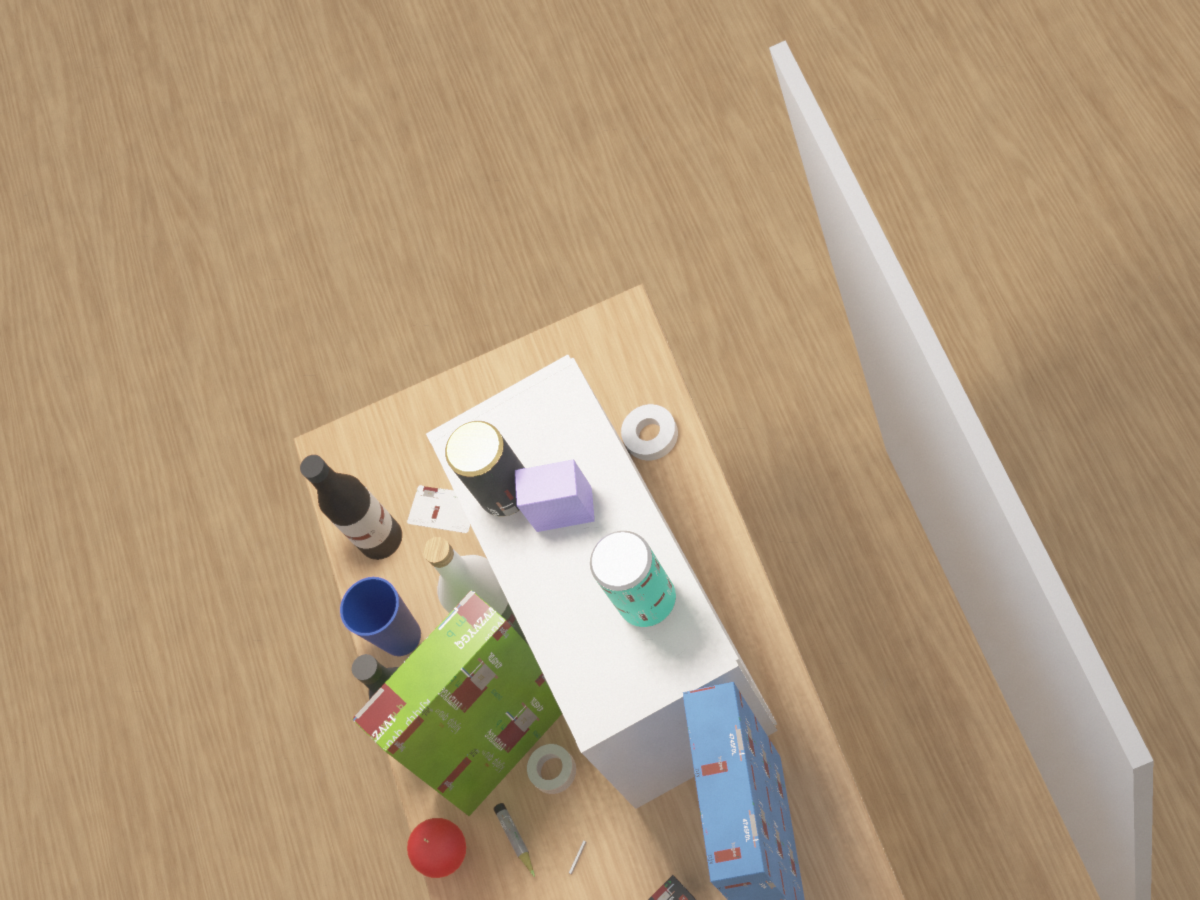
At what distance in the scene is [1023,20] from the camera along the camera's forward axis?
137.18 inches

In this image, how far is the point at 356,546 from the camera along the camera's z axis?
2.409 metres

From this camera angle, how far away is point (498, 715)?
84.93 inches

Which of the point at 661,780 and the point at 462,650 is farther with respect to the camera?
the point at 661,780

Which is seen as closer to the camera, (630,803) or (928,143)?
(630,803)

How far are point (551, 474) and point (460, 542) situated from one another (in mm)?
390

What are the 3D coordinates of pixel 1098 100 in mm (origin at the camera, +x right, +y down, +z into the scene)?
(887, -622, 3375)

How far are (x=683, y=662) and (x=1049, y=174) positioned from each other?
1662mm

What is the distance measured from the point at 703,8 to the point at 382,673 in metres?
1.957

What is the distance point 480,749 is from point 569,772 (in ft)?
0.396

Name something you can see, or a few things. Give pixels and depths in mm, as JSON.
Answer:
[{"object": "cup", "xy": [376, 612], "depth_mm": 2358}]

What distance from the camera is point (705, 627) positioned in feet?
6.630

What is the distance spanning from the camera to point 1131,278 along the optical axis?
3.216m

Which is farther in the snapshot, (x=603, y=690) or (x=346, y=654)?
(x=346, y=654)

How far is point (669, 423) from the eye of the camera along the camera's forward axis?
2388 mm

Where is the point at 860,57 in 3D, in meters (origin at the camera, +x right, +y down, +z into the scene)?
(0.486, -0.733, 3.542)

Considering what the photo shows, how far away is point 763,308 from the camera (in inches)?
132.78

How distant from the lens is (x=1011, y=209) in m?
3.329
